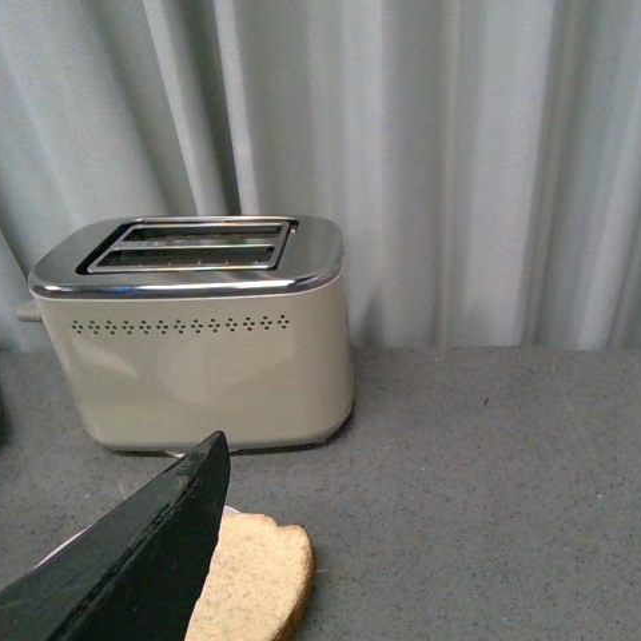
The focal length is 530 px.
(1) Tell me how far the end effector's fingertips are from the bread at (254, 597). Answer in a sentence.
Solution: From the end effector fingertips to the bread at (254, 597) it is 30.1 cm.
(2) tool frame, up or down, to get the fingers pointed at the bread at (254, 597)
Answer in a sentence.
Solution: To aim directly at the bread at (254, 597), the end effector must shift, in its own frame, down.
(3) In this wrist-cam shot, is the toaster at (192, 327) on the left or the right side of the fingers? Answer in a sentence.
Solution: The toaster at (192, 327) lies to the gripper's left.
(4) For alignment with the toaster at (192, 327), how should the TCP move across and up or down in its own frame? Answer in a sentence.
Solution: To line the gripper up with the toaster at (192, 327) in its own frame, it should move 16.5 cm left and 13.8 cm down.
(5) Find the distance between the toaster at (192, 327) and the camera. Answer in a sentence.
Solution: The photo places the toaster at (192, 327) at a depth of 41.3 cm.
